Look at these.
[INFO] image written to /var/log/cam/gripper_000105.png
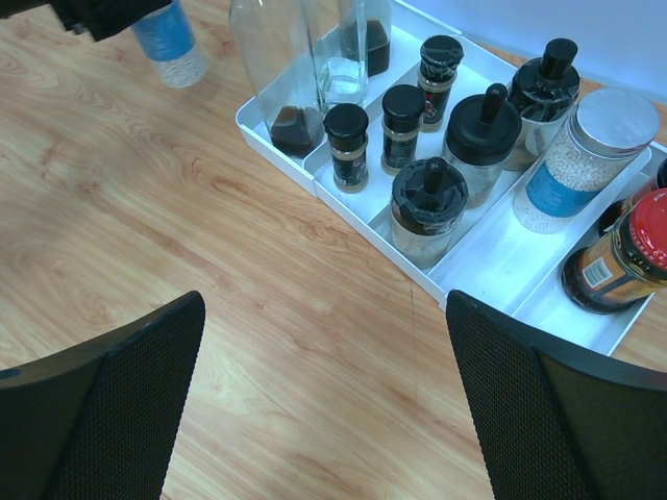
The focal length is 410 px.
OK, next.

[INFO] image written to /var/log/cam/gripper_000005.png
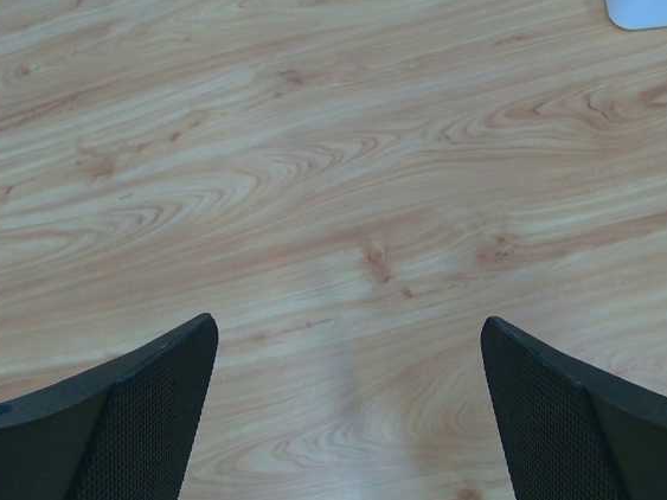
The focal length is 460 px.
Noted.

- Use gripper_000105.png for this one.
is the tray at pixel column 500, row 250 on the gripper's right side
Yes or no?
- yes
